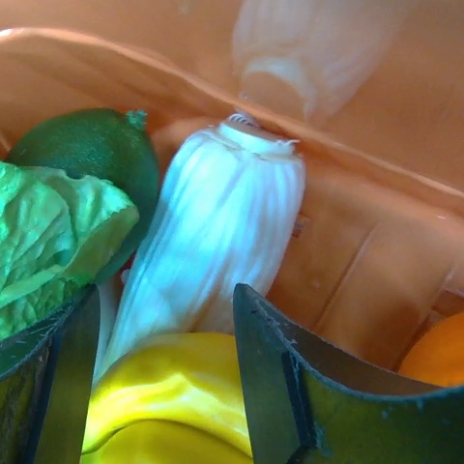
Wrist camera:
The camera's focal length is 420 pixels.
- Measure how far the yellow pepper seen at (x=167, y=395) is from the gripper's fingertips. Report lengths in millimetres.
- 35 mm
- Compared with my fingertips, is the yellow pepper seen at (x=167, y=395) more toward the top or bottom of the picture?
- bottom
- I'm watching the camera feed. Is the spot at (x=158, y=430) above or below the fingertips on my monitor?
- below
